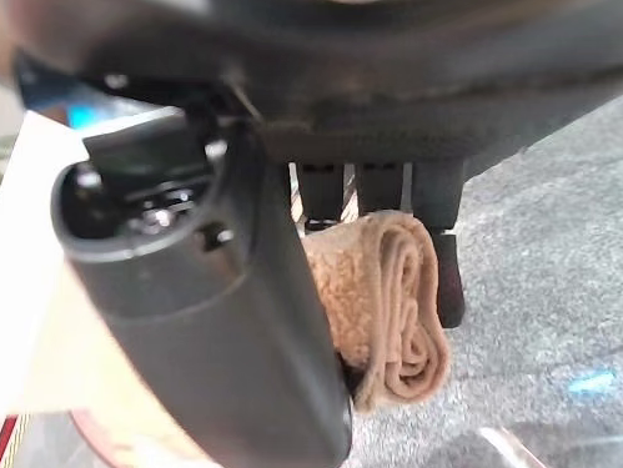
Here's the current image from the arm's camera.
Operator: Going by depth from the camera, is the spot at pixel (x=396, y=310) the nearer one relative to the spot at pixel (x=100, y=417)?
Robot: Yes
Operator: What's the depth of the spot at pixel (x=571, y=333) in this frame? Report lengths in m. Leave out the unit.
Robot: 0.385
Operator: delta depth the spot at pixel (x=558, y=209) vs the spot at pixel (x=313, y=320)? Report lengths in m. Leave out the unit.
Robot: 0.370
Operator: So how far away from us is the spot at pixel (x=175, y=453) in this picture? Report lengths in m. Leave out the unit.
Robot: 0.116
Operator: Need depth of the spot at pixel (x=425, y=346) from the camera. Report lengths in m. Leave out the unit.
Robot: 0.093
Operator: Tell me how far it is between the spot at pixel (x=396, y=310) and the spot at pixel (x=571, y=333). Report lengths in m. Leave out the unit.
Robot: 0.411
